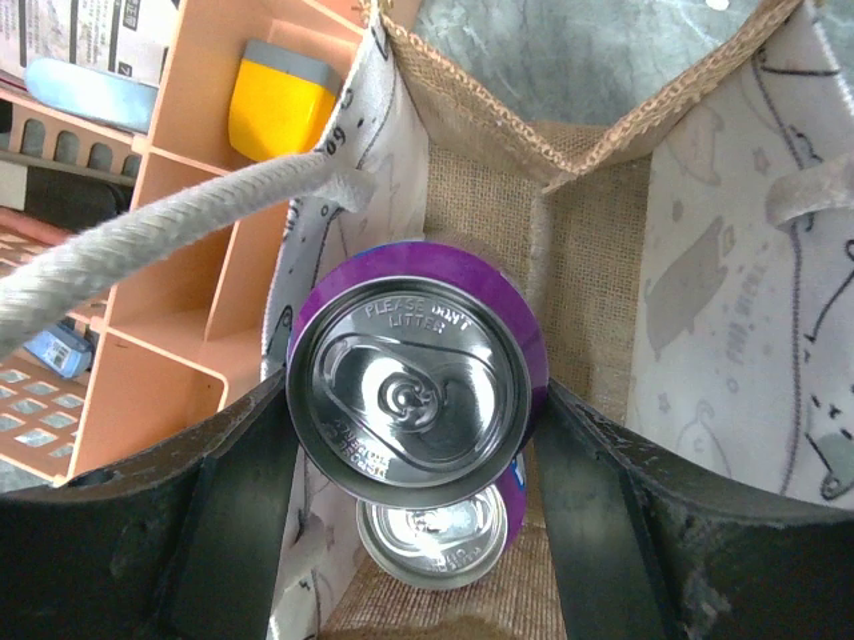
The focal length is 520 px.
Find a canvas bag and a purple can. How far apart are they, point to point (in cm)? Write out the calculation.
Canvas bag: at (547, 212), depth ≈ 26.8 cm
Purple can: at (419, 370), depth ≈ 11.5 cm
Offset across the image ≈ 9.3 cm
Depth offset = 26.8 - 11.5 = 15.3 cm
Straight-line distance = √(offset across the image² + depth offset²) = √(9.3² + 15.3²) = 17.9 cm
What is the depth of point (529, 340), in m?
0.118
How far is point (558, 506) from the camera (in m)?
0.112
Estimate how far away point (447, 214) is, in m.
0.280
